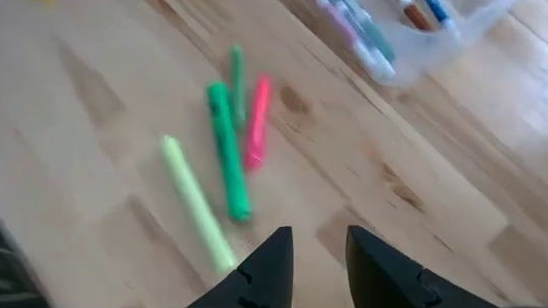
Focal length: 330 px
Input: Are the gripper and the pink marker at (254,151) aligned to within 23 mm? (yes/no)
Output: no
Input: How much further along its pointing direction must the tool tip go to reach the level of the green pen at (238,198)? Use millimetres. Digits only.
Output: 143
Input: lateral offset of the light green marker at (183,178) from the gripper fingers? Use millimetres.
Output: left 96
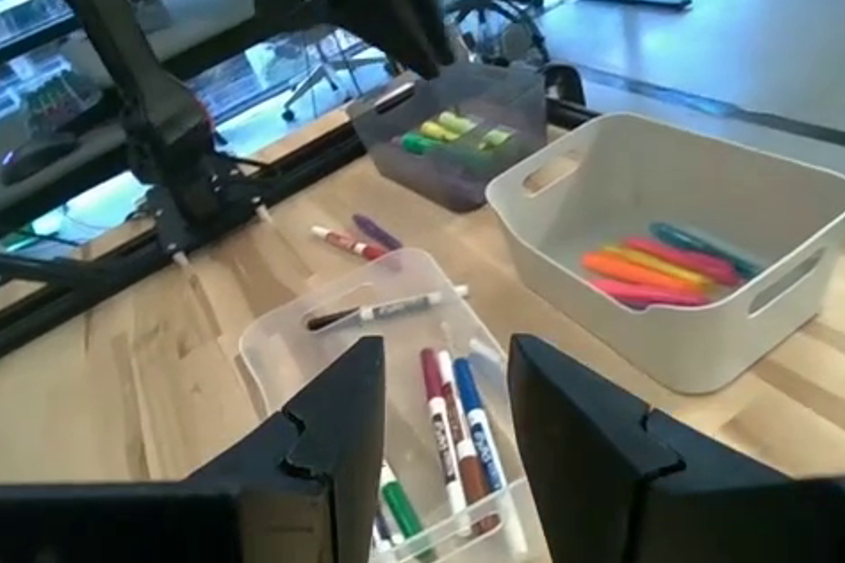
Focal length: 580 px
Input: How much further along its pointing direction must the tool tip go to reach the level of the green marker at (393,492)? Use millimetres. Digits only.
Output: 173
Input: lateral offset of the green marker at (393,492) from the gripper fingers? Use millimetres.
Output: left 14
